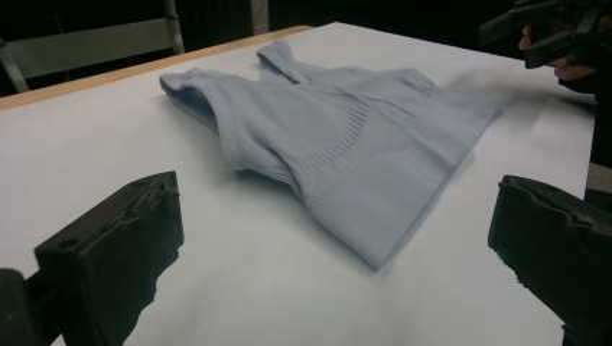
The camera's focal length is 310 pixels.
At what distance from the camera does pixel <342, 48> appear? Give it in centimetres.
56.8 centimetres.
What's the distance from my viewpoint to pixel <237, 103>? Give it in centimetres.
26.7 centimetres.
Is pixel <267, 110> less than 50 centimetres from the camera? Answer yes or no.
Yes.
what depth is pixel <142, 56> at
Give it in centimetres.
174.1 centimetres.
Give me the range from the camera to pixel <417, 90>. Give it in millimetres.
388 millimetres.
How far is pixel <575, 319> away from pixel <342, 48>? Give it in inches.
22.2 inches.
